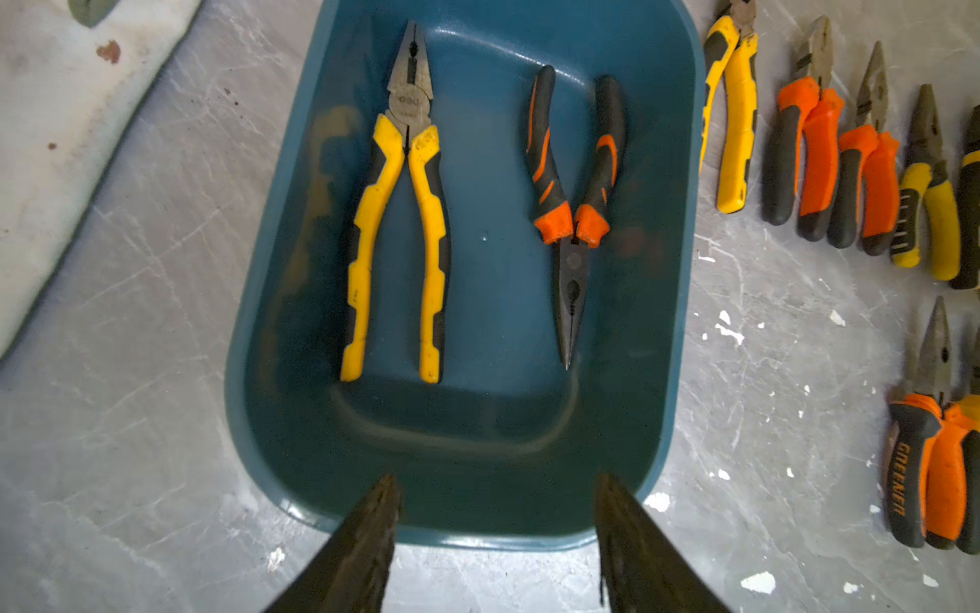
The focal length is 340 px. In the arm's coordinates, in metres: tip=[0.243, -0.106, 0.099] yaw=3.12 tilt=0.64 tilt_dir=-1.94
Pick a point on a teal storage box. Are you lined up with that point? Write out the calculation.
Teal storage box: pixel (495, 445)
Spot straight below the gripper: (453, 420)
Gap right in the picture: about 0.022 m
Gap up in the picture: about -0.013 m
Picture right, in the arm's axes = (cos(yaw), sin(yaw)) = (cos(3.12), sin(3.12)) = (-1.000, 0.022)
Picture up, in the arm's axes = (-sin(yaw), cos(yaw)) = (-0.022, -1.000)
Move = gap right * picture right + gap up * picture up = 0.022 * (-1.000, 0.022) + (-0.013) * (-0.022, -1.000) = (-0.022, 0.013) m
Goal = tip + move = (0.243, -0.106) + (-0.022, 0.013) = (0.221, -0.093) m
Length of the move = sqrt((-0.022)^2 + 0.013^2) = 0.026 m
Lined up (within 0.02 m)? 0.026 >= 0.02, so no
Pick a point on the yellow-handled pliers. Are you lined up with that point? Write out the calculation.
Yellow-handled pliers: pixel (406, 133)
Spot straight below the gripper: (453, 420)
Gap right in the picture: about -0.027 m
Gap up in the picture: about 0.138 m
Picture right, in the arm's axes = (cos(yaw), sin(yaw)) = (cos(3.12), sin(3.12)) = (-1.000, 0.022)
Picture up, in the arm's axes = (-sin(yaw), cos(yaw)) = (-0.022, -1.000)
Move = gap right * picture right + gap up * picture up = -0.027 * (-1.000, 0.022) + 0.138 * (-0.022, -1.000) = (0.024, -0.139) m
Goal = tip + move = (0.243, -0.106) + (0.024, -0.139) = (0.267, -0.245) m
Length of the move = sqrt(0.024^2 + (-0.139)^2) = 0.141 m
Lined up (within 0.02 m)? 0.141 >= 0.02, so no
